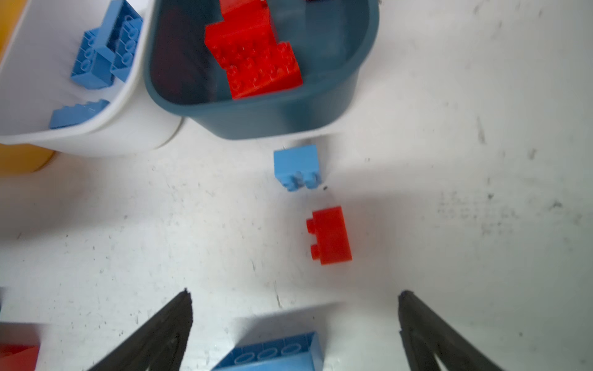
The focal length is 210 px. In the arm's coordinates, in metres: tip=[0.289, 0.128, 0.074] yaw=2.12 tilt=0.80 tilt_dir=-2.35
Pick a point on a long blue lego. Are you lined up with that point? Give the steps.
Long blue lego: at (272, 353)
Where the gripper would land, going straight down: (314, 282)
Gap right in the picture ≈ -0.025 m
Gap up in the picture ≈ -0.036 m
Picture right, in the arm's axes = (cos(yaw), sin(yaw)) = (cos(2.12), sin(2.12)) = (-0.522, 0.853)
Picture up, in the arm's axes = (-sin(yaw), cos(yaw)) = (-0.853, -0.522)
Move = gap right * picture right + gap up * picture up = -0.025 * (-0.522, 0.853) + (-0.036) * (-0.853, -0.522) = (0.044, -0.003) m
New position = tip + move = (0.289, 0.128) + (0.044, -0.003) = (0.333, 0.125) m
Length of the move = sqrt(0.044^2 + (-0.003)^2) = 0.044 m
Lined up (within 0.02 m)? 0.044 >= 0.02, so no
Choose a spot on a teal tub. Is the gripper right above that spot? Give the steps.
Teal tub: at (256, 118)
Where the gripper would land, going straight down: (314, 282)
Gap right in the picture ≈ -0.029 m
Gap up in the picture ≈ 0.102 m
Picture right, in the arm's axes = (cos(yaw), sin(yaw)) = (cos(2.12), sin(2.12)) = (-0.522, 0.853)
Picture up, in the arm's axes = (-sin(yaw), cos(yaw)) = (-0.853, -0.522)
Move = gap right * picture right + gap up * picture up = -0.029 * (-0.522, 0.853) + 0.102 * (-0.853, -0.522) = (-0.072, -0.078) m
New position = tip + move = (0.289, 0.128) + (-0.072, -0.078) = (0.217, 0.050) m
Length of the move = sqrt((-0.072)^2 + (-0.078)^2) = 0.106 m
Lined up (within 0.02 m)? 0.106 >= 0.02, so no
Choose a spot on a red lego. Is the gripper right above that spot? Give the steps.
Red lego: at (330, 236)
Where the gripper would land, going straight down: (314, 282)
Gap right in the picture ≈ 0.016 m
Gap up in the picture ≈ 0.029 m
Picture right, in the arm's axes = (cos(yaw), sin(yaw)) = (cos(2.12), sin(2.12)) = (-0.522, 0.853)
Picture up, in the arm's axes = (-sin(yaw), cos(yaw)) = (-0.853, -0.522)
Move = gap right * picture right + gap up * picture up = 0.016 * (-0.522, 0.853) + 0.029 * (-0.853, -0.522) = (-0.033, -0.001) m
New position = tip + move = (0.289, 0.128) + (-0.033, -0.001) = (0.256, 0.127) m
Length of the move = sqrt((-0.033)^2 + (-0.001)^2) = 0.033 m
Lined up (within 0.02 m)? 0.033 >= 0.02, so no
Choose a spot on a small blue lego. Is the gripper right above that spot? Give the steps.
Small blue lego: at (296, 167)
Where the gripper would land, going straight down: (314, 282)
Gap right in the picture ≈ -0.005 m
Gap up in the picture ≈ 0.073 m
Picture right, in the arm's axes = (cos(yaw), sin(yaw)) = (cos(2.12), sin(2.12)) = (-0.522, 0.853)
Picture up, in the arm's axes = (-sin(yaw), cos(yaw)) = (-0.853, -0.522)
Move = gap right * picture right + gap up * picture up = -0.005 * (-0.522, 0.853) + 0.073 * (-0.853, -0.522) = (-0.060, -0.042) m
New position = tip + move = (0.289, 0.128) + (-0.060, -0.042) = (0.229, 0.086) m
Length of the move = sqrt((-0.060)^2 + (-0.042)^2) = 0.073 m
Lined up (within 0.02 m)? 0.073 >= 0.02, so no
